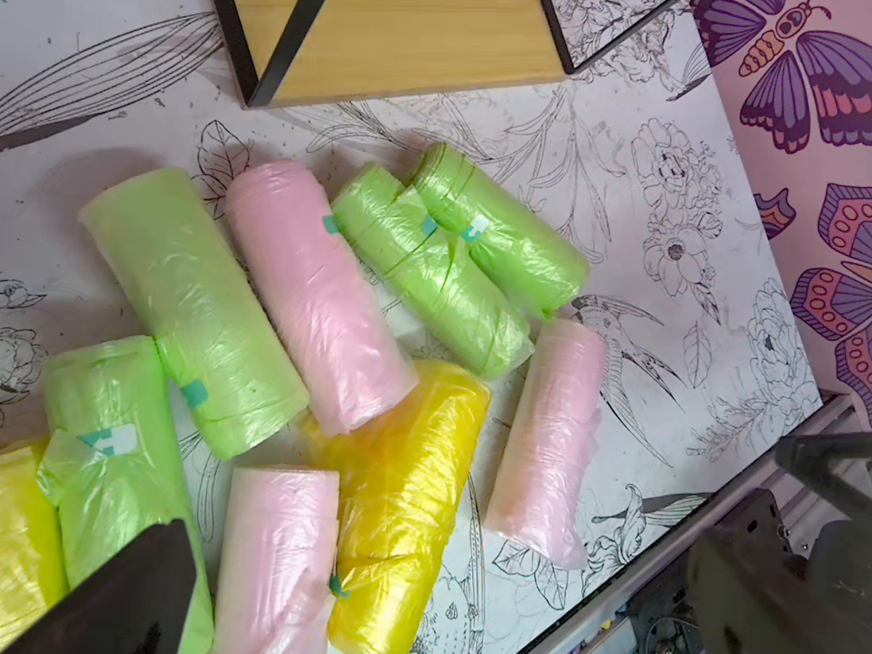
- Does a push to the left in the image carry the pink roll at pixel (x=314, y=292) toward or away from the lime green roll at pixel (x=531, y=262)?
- Away from.
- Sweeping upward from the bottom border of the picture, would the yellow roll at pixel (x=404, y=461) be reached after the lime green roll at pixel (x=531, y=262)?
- No.
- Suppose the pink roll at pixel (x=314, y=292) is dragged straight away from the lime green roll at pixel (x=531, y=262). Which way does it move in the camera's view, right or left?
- Left.
